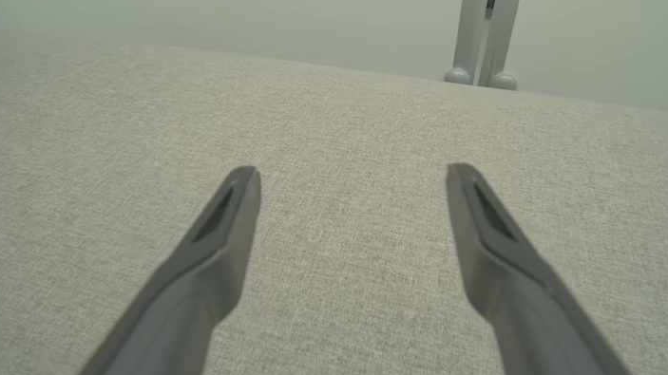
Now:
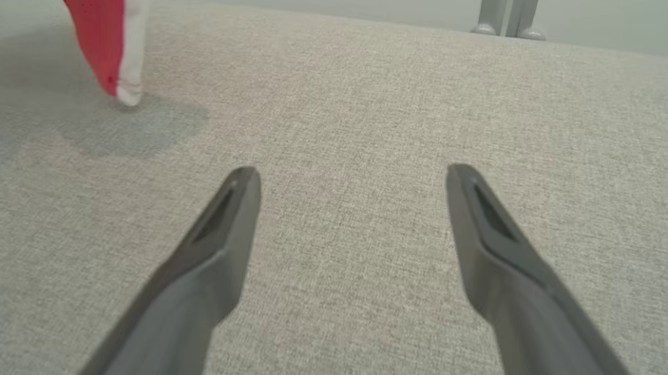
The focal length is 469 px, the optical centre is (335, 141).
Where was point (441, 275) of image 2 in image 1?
[408, 321]
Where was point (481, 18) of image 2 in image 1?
[455, 61]
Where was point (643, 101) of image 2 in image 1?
[599, 150]
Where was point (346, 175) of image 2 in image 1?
[321, 224]
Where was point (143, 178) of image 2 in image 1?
[128, 227]
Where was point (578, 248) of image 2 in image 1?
hidden
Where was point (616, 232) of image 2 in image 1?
[569, 278]
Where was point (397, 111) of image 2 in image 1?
[371, 161]
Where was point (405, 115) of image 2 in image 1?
[378, 165]
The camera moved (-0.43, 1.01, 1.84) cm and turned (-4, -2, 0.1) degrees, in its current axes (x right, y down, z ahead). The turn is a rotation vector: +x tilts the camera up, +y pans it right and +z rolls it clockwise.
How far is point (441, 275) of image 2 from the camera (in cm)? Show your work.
Same point in image 1: (408, 321)
Lens distortion: small
Without the rotation = (408, 321) rotated by (4, 2, -0.1) degrees = (423, 285)
Parallax in x = 423 - 441 = -18 px
Pixels from centre = 423 - 335 = 88 px
Depth = (focal length × move right - pixels from centre × move ahead) / parallax = (469 × (-0.43) - 88 × 1.84) / (-18) = (-201.67 - 161.92) / (-18) = -363.59 / (-18) = 20.2 cm
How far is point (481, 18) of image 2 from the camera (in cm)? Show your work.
Same point in image 1: (455, 61)
Lens distortion: small
Without the rotation = (455, 61) rotated by (4, 2, -0.1) degrees = (474, 26)
Parallax in y = 26 - 18 = 8 px, too small to triangulate
Depth by eye ≈ 70.3 cm
